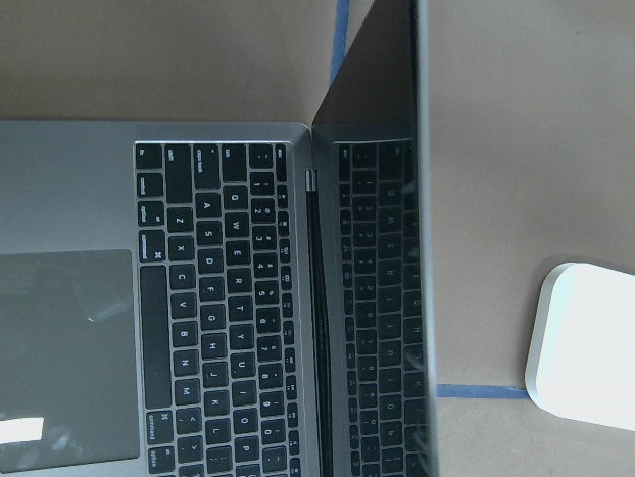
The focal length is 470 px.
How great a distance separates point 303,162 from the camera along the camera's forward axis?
34.2 centimetres

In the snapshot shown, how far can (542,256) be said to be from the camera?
0.381 meters

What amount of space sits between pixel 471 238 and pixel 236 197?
0.599 feet

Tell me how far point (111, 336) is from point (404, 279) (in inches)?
9.21

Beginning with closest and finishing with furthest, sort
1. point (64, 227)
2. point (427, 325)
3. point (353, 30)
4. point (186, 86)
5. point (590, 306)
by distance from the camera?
point (427, 325) < point (64, 227) < point (186, 86) < point (353, 30) < point (590, 306)

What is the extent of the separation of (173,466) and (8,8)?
0.322 meters

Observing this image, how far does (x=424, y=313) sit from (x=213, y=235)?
0.219m

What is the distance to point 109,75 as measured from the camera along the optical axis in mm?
322

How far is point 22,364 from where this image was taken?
303mm

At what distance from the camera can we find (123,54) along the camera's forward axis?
0.324 meters

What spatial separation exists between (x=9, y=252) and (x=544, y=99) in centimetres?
41.0

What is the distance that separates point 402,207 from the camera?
15.3 centimetres

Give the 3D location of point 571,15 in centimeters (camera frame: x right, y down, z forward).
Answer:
(21.1, -18.5, 39.3)

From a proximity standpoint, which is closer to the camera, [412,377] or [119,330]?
[412,377]

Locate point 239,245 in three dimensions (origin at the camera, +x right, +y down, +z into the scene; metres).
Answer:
(-0.054, 0.005, 0.331)

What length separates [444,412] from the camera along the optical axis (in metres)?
0.362

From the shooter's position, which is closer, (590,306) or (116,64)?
(116,64)

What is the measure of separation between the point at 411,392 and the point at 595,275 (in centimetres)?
30.3

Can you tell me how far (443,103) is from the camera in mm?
369

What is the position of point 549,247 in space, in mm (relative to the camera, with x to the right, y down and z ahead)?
(187, 7, 383)

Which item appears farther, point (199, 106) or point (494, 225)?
point (494, 225)

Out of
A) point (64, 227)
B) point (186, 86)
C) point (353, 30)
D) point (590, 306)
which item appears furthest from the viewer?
point (590, 306)

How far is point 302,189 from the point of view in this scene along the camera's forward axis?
341 millimetres
